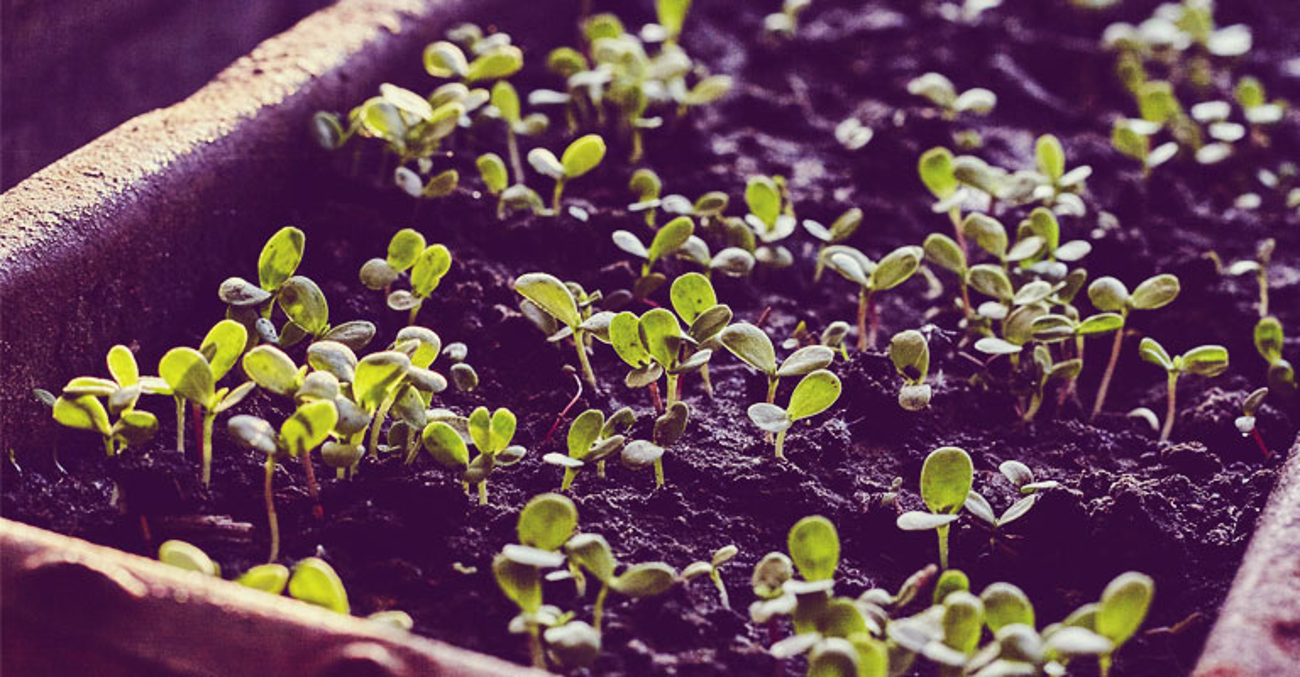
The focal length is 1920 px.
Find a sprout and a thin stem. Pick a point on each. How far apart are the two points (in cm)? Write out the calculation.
Sprout: at (532, 561), depth ≈ 43.9 cm
Thin stem: at (271, 508), depth ≈ 47.5 cm
Offset in the image plane ≈ 6.7 cm
Depth offset = 47.5 - 43.9 = 3.6 cm
Distance = √(offset in the image plane² + depth offset²) = √(6.7² + 3.6²) = 7.6 cm
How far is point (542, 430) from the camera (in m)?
0.54
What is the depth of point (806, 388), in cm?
50.0
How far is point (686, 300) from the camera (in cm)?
52.7
